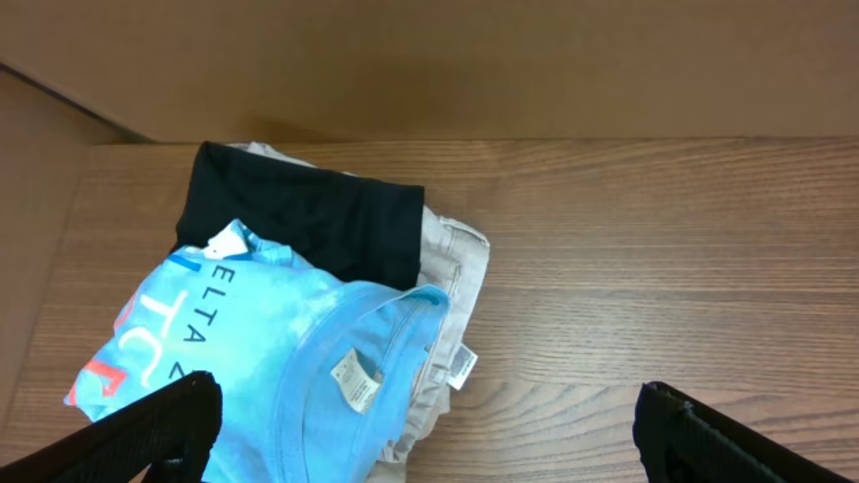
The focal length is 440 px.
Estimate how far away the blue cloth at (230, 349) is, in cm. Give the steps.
Physical span ≈ 20.7 cm
Opposite edges: (124, 309), (404, 415)
Span in the image = sqrt((404 - 124)^2 + (415 - 309)^2) = 299 px
Depth = focal length * physical span / span in the image = 440 * 20.7 / 299 = 30.5 cm
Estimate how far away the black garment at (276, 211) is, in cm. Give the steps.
Physical span ≈ 18.7 cm
Opposite edges: (188, 194), (419, 240)
Span in the image = sqrt((419 - 188)^2 + (240 - 194)^2) = 236 px
Depth = focal length * physical span / span in the image = 440 * 18.7 / 236 = 34.9 cm
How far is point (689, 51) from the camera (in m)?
0.32
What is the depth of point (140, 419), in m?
0.07
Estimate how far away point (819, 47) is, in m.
0.31
